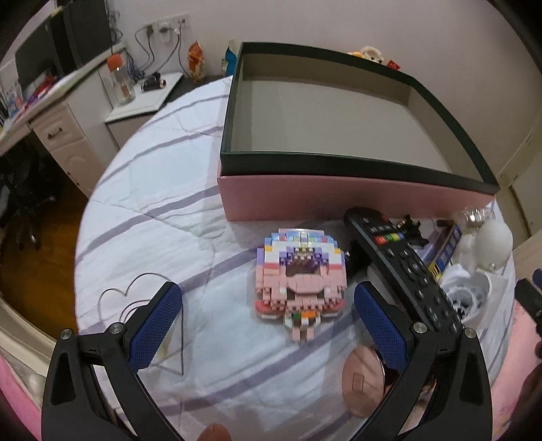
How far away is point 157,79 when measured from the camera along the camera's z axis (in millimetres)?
745

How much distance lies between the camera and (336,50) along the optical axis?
755 mm

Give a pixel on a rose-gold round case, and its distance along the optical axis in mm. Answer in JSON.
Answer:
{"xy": [362, 382], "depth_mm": 75}

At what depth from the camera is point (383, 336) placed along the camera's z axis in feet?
0.233

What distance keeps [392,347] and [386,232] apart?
2.74 inches

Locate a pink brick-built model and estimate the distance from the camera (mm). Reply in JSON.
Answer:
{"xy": [300, 283], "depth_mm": 101}

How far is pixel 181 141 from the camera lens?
6.80 inches

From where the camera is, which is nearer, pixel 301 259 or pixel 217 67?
pixel 301 259

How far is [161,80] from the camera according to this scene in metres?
0.709

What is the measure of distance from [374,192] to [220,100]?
0.196 meters

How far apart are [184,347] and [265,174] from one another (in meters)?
0.107

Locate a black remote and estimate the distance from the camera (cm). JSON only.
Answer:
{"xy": [403, 265], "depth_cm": 9.3}

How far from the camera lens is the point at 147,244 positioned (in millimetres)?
125

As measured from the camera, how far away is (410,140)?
8.02 inches

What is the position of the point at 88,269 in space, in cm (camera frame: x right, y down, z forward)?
(-13.2, 3.4, 11.1)

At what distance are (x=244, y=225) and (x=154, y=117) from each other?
18.3 cm

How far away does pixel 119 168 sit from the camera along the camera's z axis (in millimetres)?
156

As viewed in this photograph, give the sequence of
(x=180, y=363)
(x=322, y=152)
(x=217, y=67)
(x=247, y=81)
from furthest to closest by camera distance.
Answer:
(x=217, y=67) > (x=247, y=81) > (x=322, y=152) > (x=180, y=363)

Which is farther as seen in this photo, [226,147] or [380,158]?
[380,158]

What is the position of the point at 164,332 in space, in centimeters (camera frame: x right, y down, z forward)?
(-5.0, 5.4, 8.3)
